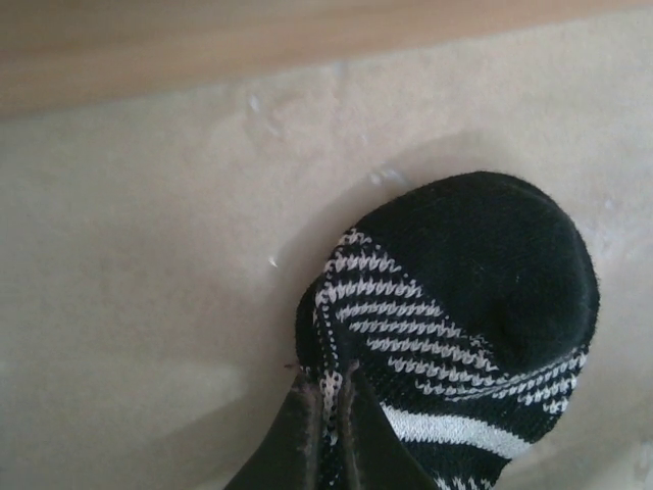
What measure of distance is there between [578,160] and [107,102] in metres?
0.130

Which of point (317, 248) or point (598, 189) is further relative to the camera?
point (598, 189)

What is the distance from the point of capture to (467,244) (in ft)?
0.303

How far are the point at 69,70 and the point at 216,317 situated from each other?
54 mm

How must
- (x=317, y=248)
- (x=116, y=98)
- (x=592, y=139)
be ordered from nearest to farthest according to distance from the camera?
(x=116, y=98) < (x=317, y=248) < (x=592, y=139)

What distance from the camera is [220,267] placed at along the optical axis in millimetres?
85

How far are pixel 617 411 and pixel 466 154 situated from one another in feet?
0.410

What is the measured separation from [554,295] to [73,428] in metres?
0.109

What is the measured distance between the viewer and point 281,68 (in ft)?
0.277

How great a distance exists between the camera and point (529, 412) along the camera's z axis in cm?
10.3

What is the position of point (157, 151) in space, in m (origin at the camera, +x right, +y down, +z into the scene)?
(-0.032, -0.018, 0.077)

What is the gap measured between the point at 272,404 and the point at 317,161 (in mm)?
58

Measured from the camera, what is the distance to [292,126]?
87 millimetres

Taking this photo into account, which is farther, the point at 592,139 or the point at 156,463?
the point at 592,139

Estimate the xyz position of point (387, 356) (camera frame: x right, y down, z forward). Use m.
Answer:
(0.015, 0.026, 0.092)

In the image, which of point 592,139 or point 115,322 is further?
point 592,139

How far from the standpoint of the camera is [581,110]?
0.121m

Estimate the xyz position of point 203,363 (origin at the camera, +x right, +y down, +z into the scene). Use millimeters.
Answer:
(-26, 27, 87)

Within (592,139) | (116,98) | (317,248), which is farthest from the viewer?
(592,139)

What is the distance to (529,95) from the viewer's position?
0.112 meters

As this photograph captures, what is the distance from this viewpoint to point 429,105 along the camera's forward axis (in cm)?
10.0

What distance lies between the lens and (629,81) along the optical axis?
128 millimetres

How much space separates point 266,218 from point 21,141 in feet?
0.152
